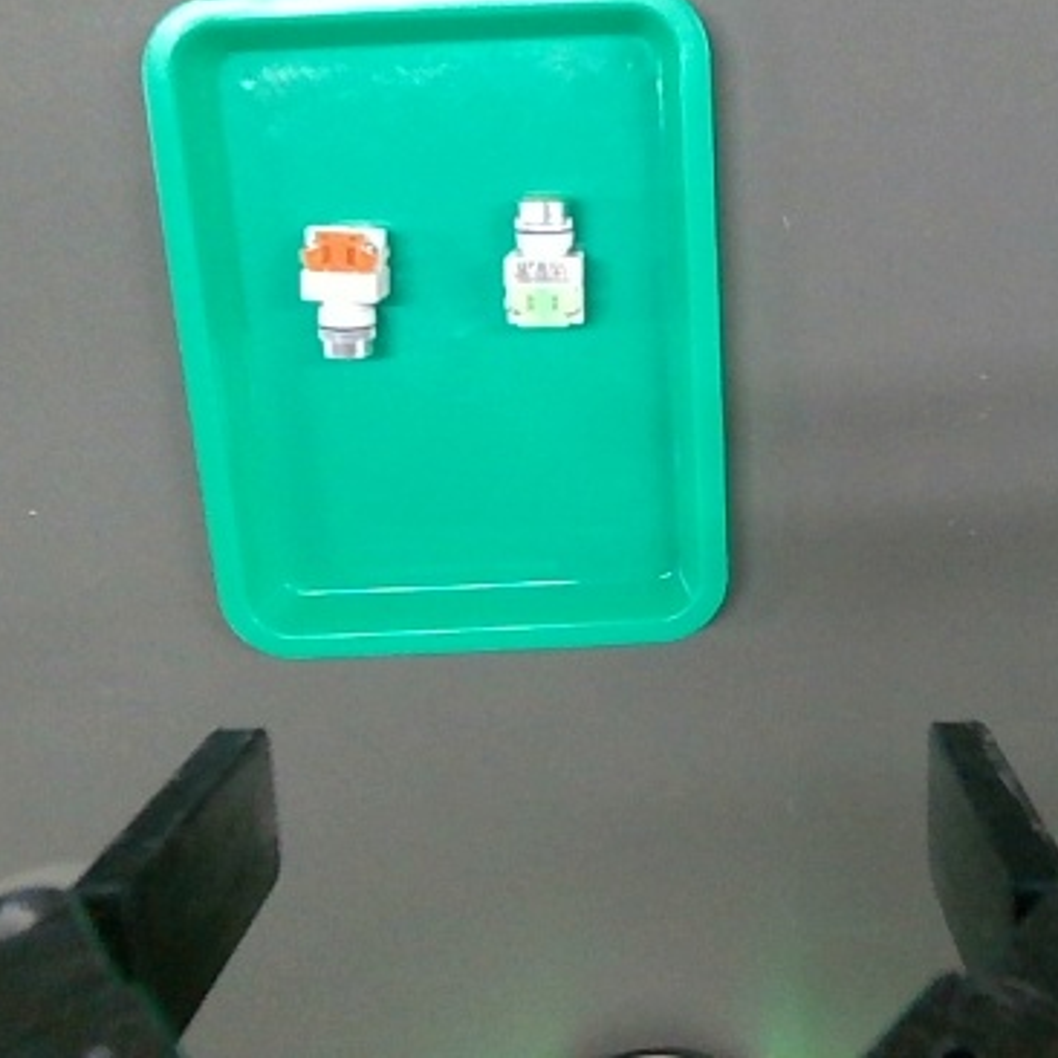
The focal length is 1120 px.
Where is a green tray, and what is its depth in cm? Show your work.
Pixel: (478, 487)
Edges: (177, 331), (717, 306)
Size in pixels = √((717 - 177)² + (331 - 306)²) = 541 px
True size ≈ 26.6 cm
Distance = focal length · true size / size in pixels = 1120 · 26.6 / 541 = 55.1 cm
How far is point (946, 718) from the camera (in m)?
0.634
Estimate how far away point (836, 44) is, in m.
0.550
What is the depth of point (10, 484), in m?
0.595
